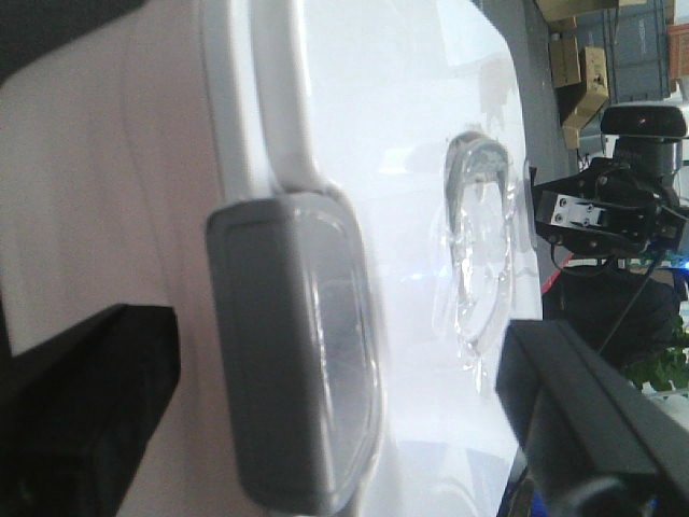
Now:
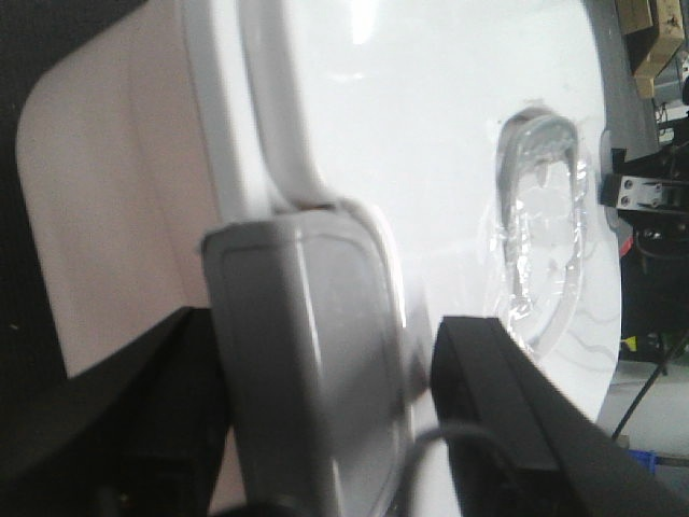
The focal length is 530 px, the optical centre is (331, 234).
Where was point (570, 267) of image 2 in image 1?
[501, 278]
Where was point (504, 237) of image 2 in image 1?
[451, 239]
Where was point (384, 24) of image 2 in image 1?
[366, 31]
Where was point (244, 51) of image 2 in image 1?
[253, 33]
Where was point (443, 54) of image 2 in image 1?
[410, 67]
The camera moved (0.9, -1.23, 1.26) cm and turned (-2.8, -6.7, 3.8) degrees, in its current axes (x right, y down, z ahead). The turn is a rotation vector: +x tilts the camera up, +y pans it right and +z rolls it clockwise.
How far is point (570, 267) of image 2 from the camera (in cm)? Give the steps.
Same point in image 1: (501, 278)
Lens distortion: small
Without the rotation = (501, 278) rotated by (2.8, 6.7, -3.8) degrees = (574, 239)
Parallax in y = 239 - 267 = -28 px
Pixels from centre = 239 - 234 = 5 px
Depth = (focal length · move down - pixels from centre · move ahead) / parallax = (530 · (-1.23) - 5 · 1.26) / (-28) = (-651.9 - 6.3) / (-28) = -658.2 / (-28) = 23.5 cm
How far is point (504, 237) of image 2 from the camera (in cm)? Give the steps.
Same point in image 1: (451, 239)
Lens distortion: small
Without the rotation = (451, 239) rotated by (2.8, 6.7, -3.8) degrees = (518, 202)
Parallax in y = 202 - 237 = -35 px
Pixels from centre = 202 - 234 = -32 px
Depth = (focal length · move down - pixels from centre · move ahead) / parallax = (530 · (-1.23) - (-32) · 1.26) / (-35) = (-651.9 - (-40.32)) / (-35) = -611.58 / (-35) = 17.5 cm
